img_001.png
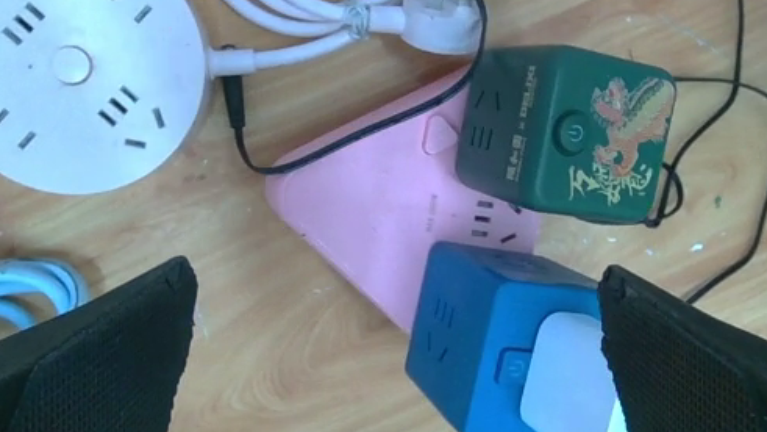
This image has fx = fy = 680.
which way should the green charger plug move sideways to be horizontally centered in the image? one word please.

left

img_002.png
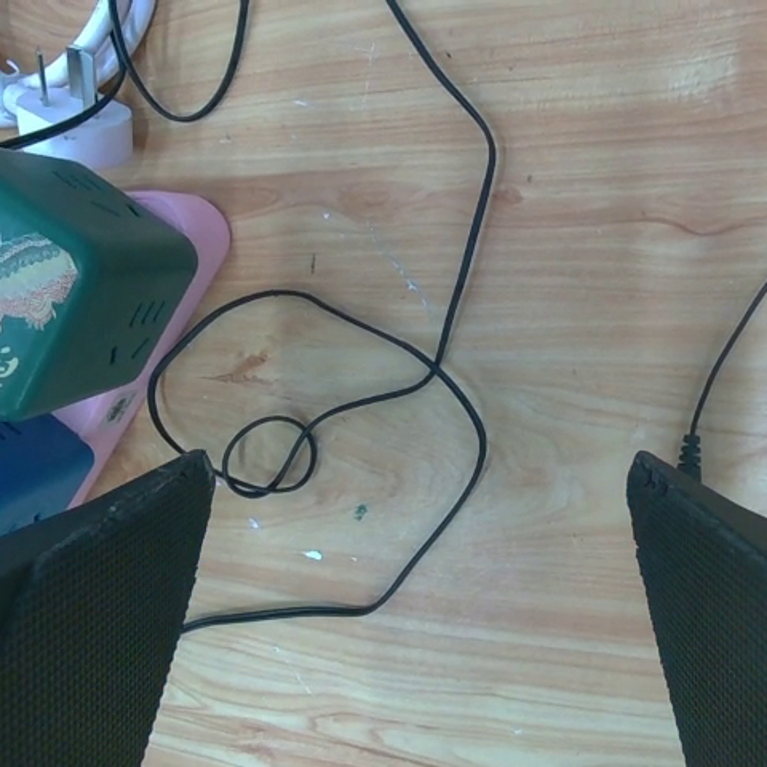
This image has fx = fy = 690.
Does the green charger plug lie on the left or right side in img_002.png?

left

